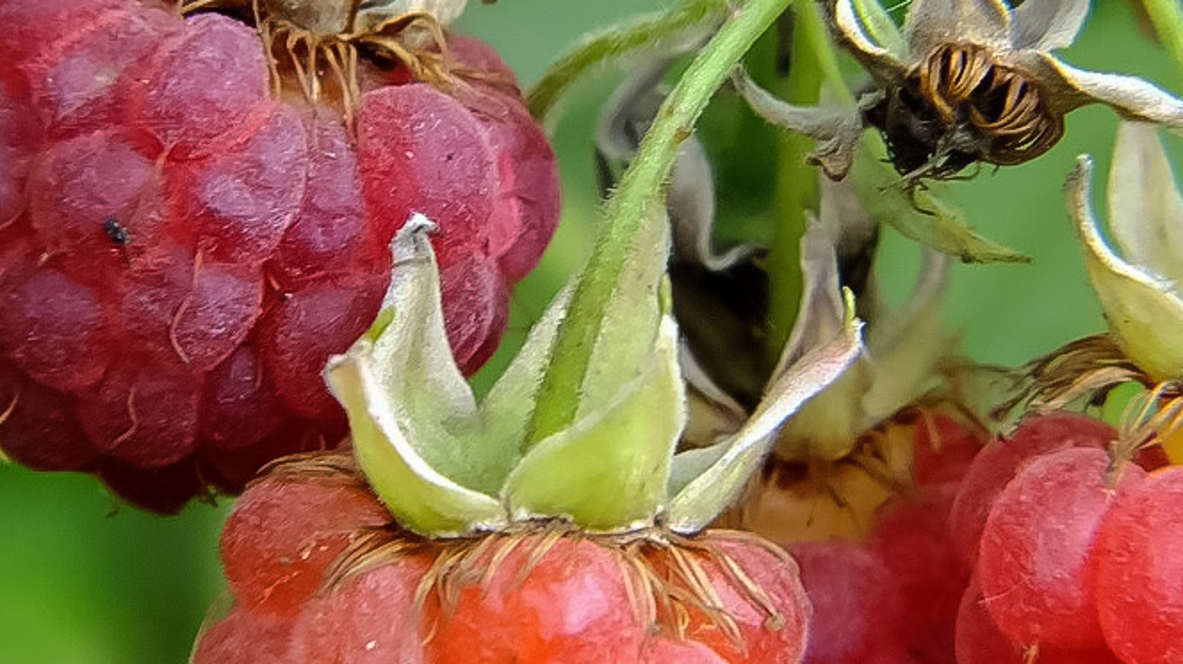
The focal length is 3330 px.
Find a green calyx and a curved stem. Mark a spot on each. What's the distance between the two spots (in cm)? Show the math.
Green calyx: pixel (567, 463), depth: about 9.2 cm
Curved stem: pixel (690, 104), depth: about 9.4 cm
Offset in the image plane: about 1.1 cm
Depth offset = 9.4 - 9.2 = 0.2 cm
Total distance = sqrt(offset in the image plane^2 + depth offset^2) = sqrt(1.1^2 + 0.2^2) = 1.1 cm
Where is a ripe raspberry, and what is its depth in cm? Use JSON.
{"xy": [205, 164], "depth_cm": 9.7}
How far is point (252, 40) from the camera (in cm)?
9.9
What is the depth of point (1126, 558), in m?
0.095
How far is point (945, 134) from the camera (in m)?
0.096
